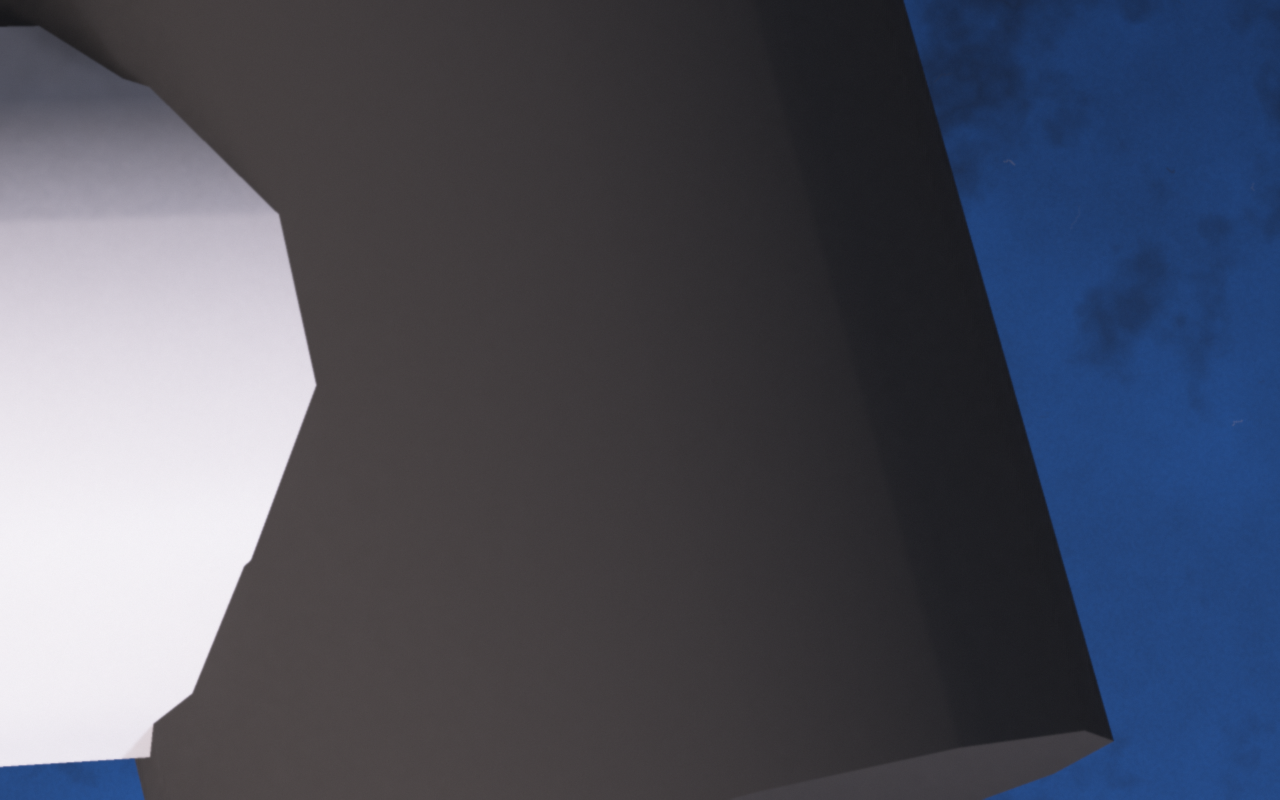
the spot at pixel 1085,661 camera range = 49.6 cm
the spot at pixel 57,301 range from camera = 45.5 cm
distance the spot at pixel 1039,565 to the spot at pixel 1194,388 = 42.0 cm
